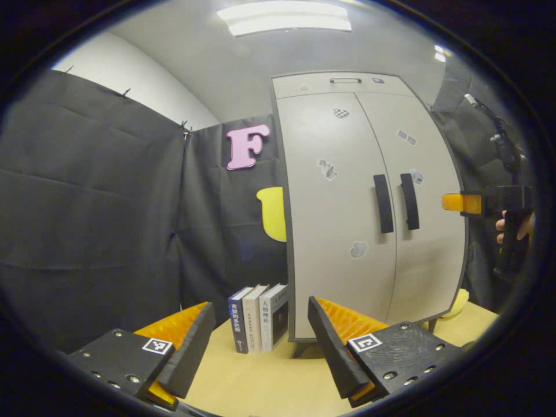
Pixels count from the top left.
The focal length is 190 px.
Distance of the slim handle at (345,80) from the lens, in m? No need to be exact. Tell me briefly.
Depth: 0.49 m.

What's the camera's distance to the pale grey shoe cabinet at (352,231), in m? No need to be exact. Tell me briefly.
I'd estimate 0.42 m.

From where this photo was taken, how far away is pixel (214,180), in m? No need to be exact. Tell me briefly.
Looks like 1.09 m.

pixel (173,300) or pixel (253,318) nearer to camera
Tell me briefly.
That would be pixel (253,318).

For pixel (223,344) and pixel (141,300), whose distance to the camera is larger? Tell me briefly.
That's pixel (141,300).

